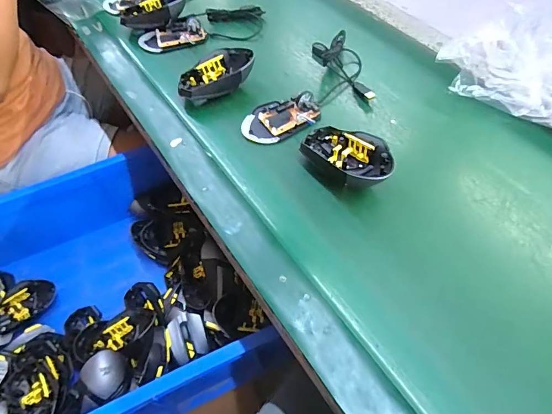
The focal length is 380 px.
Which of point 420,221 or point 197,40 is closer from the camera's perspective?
point 420,221

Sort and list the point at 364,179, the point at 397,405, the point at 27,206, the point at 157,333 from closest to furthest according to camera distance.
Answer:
1. the point at 397,405
2. the point at 364,179
3. the point at 157,333
4. the point at 27,206

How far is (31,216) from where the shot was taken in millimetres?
740

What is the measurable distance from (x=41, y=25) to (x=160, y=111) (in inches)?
46.82

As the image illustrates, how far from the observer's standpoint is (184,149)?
504mm

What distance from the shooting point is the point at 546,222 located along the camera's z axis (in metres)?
0.420

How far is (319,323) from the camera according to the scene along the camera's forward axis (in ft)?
1.216

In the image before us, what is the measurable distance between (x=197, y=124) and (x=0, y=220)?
470 millimetres

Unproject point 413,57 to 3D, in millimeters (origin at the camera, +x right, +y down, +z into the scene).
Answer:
(214, -232, 585)

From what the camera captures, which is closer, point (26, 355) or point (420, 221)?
point (420, 221)

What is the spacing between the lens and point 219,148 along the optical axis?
1.666 feet

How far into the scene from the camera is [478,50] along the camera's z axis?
1.884ft

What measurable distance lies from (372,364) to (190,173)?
30.2 centimetres

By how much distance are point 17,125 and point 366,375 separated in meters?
0.761

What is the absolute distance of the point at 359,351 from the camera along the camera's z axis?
0.354 metres

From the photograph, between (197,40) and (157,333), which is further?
(197,40)

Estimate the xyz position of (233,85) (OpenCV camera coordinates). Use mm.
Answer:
(-61, -172, 534)

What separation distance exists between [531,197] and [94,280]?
2.488 feet

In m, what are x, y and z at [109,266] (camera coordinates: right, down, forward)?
(-0.342, 0.123, 0.775)

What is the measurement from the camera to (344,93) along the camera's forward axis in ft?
1.822

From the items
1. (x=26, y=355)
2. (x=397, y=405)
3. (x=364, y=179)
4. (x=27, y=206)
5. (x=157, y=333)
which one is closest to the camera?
(x=397, y=405)

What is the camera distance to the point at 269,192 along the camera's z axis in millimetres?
466
